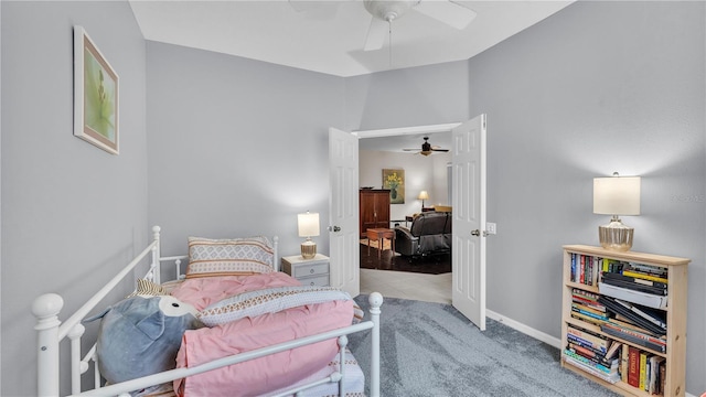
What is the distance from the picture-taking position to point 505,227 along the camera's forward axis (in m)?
3.12

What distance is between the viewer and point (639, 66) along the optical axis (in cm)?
213

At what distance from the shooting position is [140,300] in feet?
3.84

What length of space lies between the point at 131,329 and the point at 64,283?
538mm

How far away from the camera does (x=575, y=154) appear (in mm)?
2516

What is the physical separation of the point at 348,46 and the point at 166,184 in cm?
234

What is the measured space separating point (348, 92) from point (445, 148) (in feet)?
16.3

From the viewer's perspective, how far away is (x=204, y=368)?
0.94 metres

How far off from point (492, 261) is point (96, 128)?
11.3 feet

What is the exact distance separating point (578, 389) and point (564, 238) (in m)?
1.10

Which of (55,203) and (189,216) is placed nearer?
(55,203)

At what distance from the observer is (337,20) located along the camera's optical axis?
108 inches

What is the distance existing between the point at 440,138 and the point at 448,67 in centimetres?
365

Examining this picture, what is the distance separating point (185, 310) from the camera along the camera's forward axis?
1.19 meters

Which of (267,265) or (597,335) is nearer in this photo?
(597,335)

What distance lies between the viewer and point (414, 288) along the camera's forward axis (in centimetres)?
427

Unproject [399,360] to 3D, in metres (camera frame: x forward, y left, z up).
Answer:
(2.44, -0.37, -1.27)

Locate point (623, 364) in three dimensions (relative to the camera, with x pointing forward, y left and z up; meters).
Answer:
(2.03, -1.77, -1.08)

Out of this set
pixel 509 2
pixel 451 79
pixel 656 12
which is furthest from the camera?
pixel 451 79

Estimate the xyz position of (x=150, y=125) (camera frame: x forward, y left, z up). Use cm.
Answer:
(308, 200, 73)

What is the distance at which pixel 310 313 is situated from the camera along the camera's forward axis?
1.21 metres

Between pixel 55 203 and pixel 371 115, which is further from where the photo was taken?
pixel 371 115

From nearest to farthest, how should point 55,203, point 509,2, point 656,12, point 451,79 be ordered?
point 55,203
point 656,12
point 509,2
point 451,79
